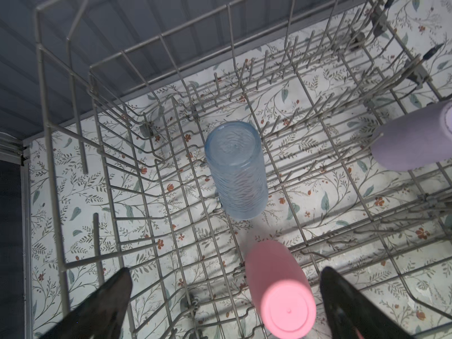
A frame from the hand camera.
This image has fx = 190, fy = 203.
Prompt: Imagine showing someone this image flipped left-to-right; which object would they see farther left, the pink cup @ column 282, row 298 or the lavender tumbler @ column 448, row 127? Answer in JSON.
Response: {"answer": "the lavender tumbler"}

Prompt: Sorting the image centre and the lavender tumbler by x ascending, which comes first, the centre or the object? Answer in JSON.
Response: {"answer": "the centre"}

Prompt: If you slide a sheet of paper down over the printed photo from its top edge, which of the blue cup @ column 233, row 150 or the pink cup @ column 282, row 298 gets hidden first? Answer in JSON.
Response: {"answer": "the blue cup"}

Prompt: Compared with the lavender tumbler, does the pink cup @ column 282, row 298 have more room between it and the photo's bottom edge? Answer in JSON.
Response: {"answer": "no"}

